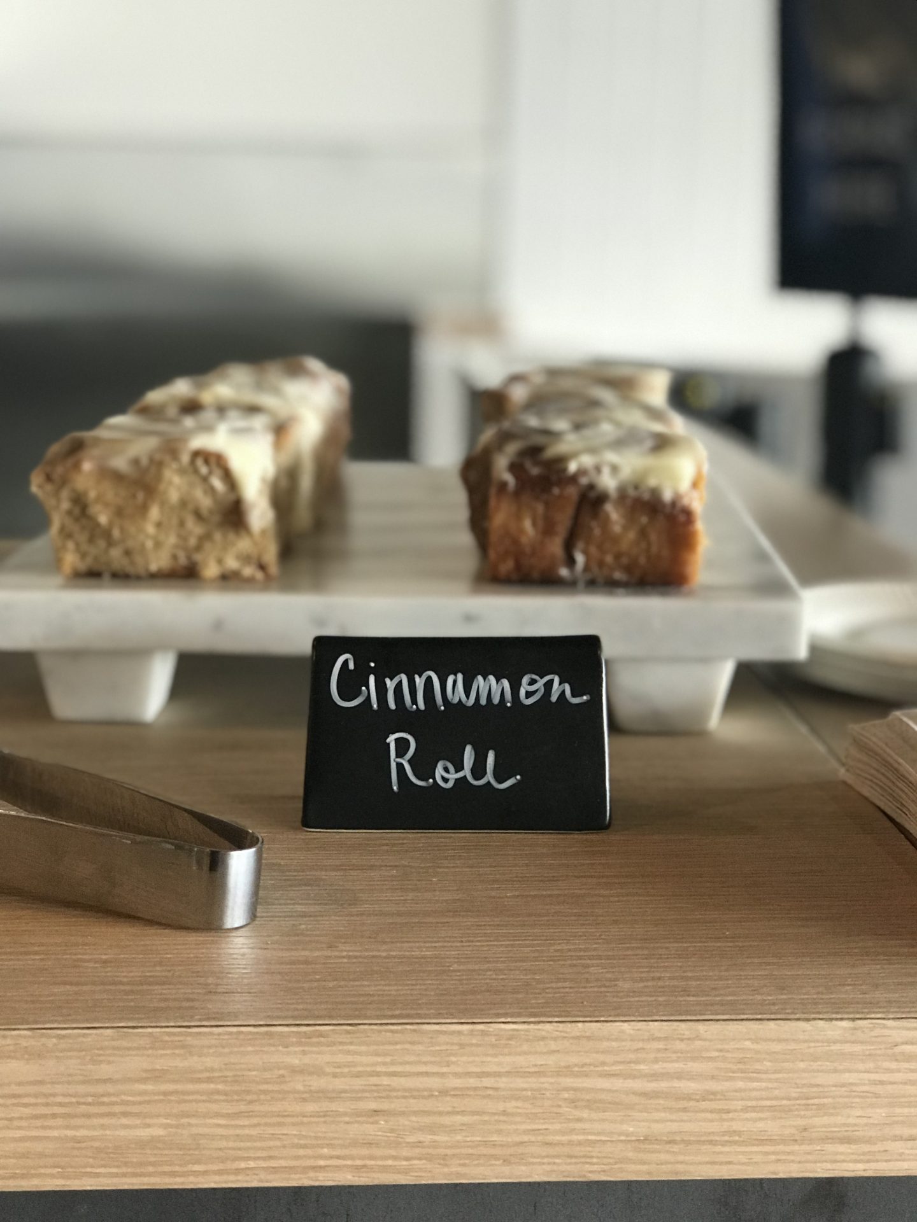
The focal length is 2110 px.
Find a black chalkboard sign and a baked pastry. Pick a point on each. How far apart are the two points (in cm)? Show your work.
Black chalkboard sign: at (456, 734), depth ≈ 60.8 cm
Baked pastry: at (164, 498), depth ≈ 70.7 cm
Offset in the image plane ≈ 12.3 cm
Depth offset = 70.7 - 60.8 = 9.9 cm
Total distance = √(offset in the image plane² + depth offset²) = √(12.3² + 9.9²) = 15.8 cm
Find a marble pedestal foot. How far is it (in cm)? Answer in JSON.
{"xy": [107, 685], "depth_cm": 70.1}
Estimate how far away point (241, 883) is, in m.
0.555
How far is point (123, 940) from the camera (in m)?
0.555
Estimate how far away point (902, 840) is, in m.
0.618
